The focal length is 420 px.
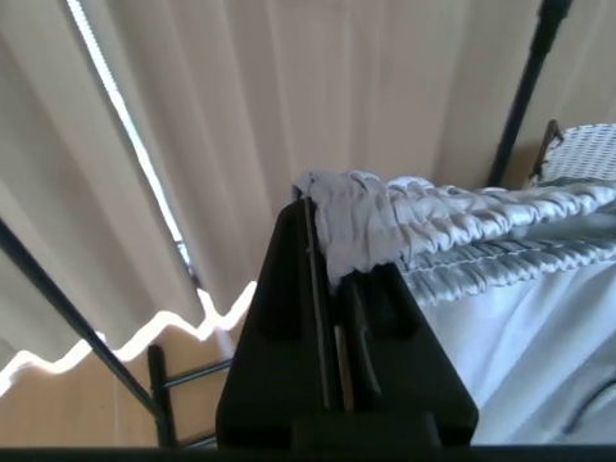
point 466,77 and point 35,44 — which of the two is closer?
point 35,44

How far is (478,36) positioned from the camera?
2.625ft

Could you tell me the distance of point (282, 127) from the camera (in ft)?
2.720

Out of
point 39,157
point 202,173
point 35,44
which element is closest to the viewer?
point 35,44

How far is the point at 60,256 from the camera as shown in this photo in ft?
2.775

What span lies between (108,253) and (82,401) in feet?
1.313

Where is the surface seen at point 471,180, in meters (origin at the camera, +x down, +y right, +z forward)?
(-0.132, 0.423, 1.098)

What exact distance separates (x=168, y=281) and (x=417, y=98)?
71.0 cm

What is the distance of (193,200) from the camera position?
0.872 meters

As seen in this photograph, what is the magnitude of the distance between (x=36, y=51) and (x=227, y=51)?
288 mm

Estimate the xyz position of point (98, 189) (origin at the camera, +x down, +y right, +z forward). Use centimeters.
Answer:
(-8.4, -42.1, 81.0)

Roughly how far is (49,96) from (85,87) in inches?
2.83

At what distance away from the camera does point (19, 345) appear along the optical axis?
1018 mm

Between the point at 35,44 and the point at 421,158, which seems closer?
the point at 35,44

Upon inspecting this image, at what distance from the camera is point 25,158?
0.694m

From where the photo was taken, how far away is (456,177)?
3.531 feet

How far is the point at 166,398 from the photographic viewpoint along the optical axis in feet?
3.265

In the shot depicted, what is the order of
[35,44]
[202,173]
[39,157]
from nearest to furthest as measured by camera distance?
[35,44] → [39,157] → [202,173]

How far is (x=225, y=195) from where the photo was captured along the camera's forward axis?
90.9 cm

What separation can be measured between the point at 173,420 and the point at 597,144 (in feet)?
3.805

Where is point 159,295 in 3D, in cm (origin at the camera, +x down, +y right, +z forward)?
(17.0, -38.9, 106.9)

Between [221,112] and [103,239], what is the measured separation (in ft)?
1.300

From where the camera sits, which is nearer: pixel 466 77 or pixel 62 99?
pixel 62 99
